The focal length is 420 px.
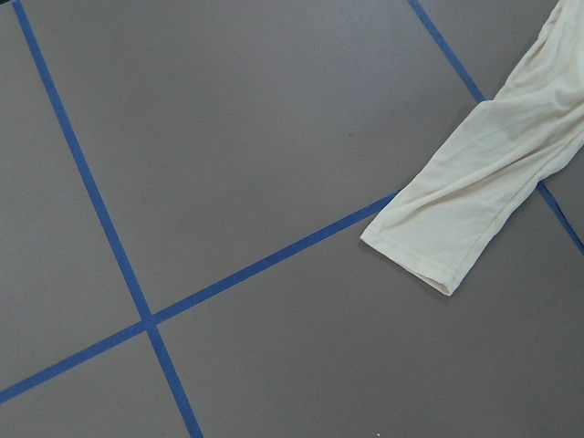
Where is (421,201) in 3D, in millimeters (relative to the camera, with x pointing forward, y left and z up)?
(414, -125, 20)

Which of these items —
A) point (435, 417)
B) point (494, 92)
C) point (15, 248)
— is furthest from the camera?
point (494, 92)

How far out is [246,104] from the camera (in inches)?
17.62

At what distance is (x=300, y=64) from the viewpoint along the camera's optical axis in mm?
460

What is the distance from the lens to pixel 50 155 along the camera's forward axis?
0.432 meters

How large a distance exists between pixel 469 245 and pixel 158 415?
325mm

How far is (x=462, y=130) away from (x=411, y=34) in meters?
0.126

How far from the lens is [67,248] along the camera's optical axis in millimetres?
408

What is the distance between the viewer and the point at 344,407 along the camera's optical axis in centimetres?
37.4

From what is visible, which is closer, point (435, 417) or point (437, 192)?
point (435, 417)

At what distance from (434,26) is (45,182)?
1.467 ft

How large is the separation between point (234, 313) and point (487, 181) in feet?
0.917

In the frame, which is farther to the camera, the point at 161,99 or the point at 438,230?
the point at 161,99

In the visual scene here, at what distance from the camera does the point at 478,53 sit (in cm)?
46.6

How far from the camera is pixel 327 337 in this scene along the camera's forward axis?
38.9 cm

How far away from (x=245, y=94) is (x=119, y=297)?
0.240 m

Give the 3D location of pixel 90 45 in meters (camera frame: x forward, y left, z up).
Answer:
(0.464, 0.221, 0.194)

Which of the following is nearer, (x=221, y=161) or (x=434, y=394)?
(x=434, y=394)

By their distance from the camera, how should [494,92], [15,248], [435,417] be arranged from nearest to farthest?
[435,417]
[15,248]
[494,92]

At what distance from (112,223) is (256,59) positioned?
0.229 m

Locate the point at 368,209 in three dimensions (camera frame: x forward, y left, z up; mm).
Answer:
(421, -75, 12)

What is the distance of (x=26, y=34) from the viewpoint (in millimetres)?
467

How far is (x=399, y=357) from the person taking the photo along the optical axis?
1.265ft
